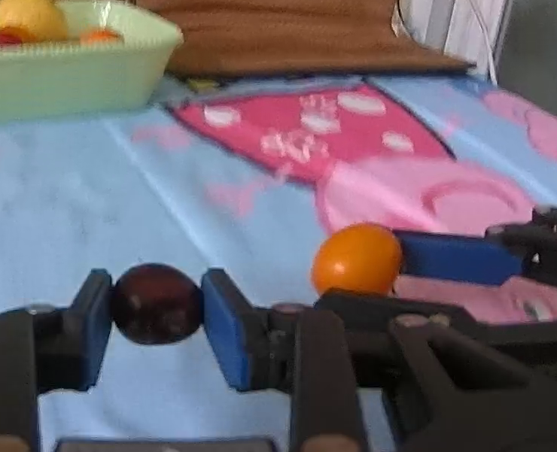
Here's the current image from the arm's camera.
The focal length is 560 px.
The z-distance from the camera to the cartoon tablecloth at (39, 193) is 26.8 cm.
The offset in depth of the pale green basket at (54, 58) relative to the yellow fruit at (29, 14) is -6.3 cm.
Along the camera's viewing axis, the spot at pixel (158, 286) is 14.2 cm out.
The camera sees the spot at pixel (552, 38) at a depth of 61.1 cm.
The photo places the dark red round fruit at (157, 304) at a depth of 14.0 cm.
